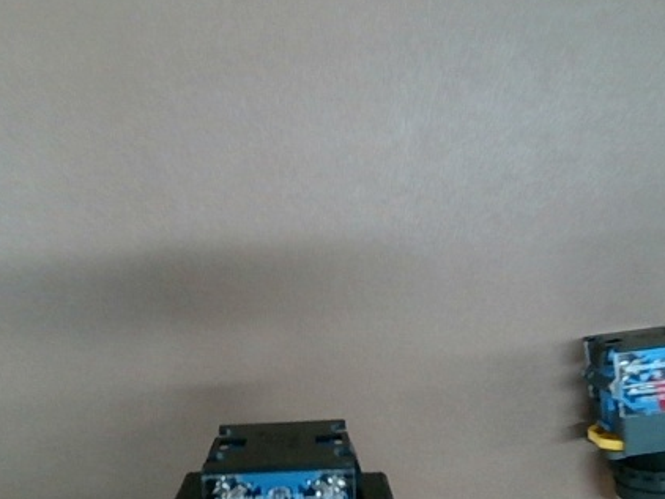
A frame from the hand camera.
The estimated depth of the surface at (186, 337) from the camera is twenty-three centimetres.
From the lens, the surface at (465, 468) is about twenty-four centimetres away.
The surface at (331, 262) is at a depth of twenty-three centimetres.
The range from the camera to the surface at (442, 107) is twenty-three centimetres.
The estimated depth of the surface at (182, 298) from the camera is twenty-three centimetres.
